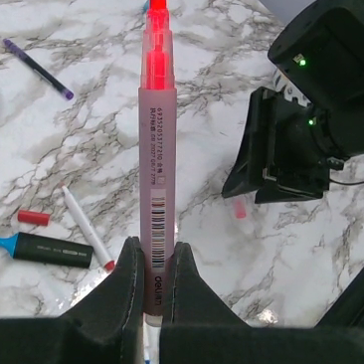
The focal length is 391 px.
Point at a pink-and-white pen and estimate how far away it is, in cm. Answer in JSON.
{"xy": [157, 148], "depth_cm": 11.3}
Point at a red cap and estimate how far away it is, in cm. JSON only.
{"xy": [33, 219], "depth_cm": 39.5}
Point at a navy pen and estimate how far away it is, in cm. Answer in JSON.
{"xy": [38, 69], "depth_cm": 48.2}
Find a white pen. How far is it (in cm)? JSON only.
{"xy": [85, 226], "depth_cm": 40.7}
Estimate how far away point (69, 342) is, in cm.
3.9
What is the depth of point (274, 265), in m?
0.47
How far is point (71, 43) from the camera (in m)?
0.53
